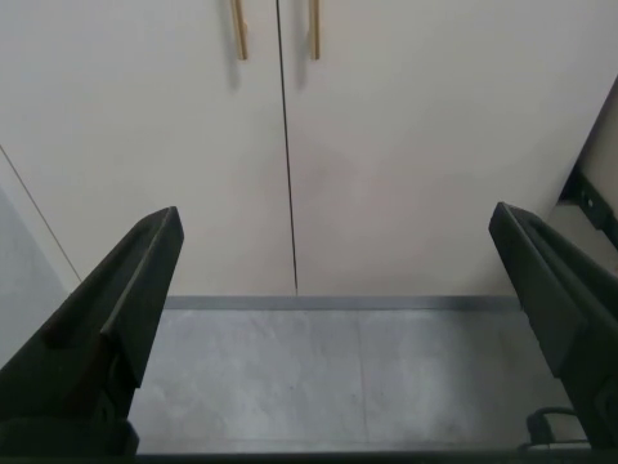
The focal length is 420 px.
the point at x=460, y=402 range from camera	77.2 centimetres.
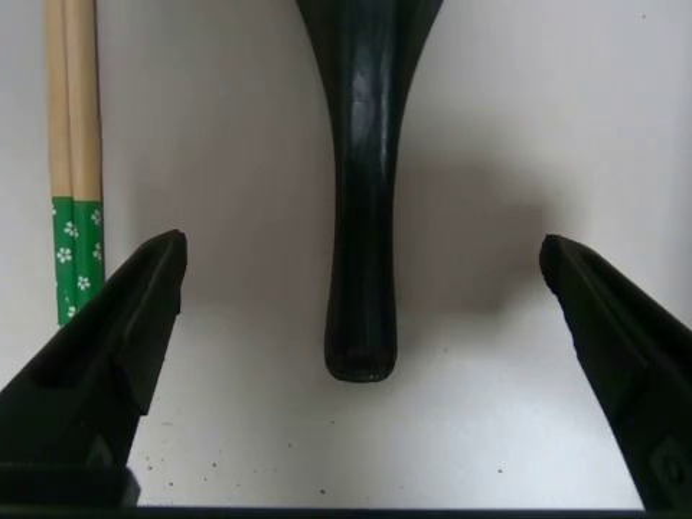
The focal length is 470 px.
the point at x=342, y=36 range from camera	12.4 centimetres.
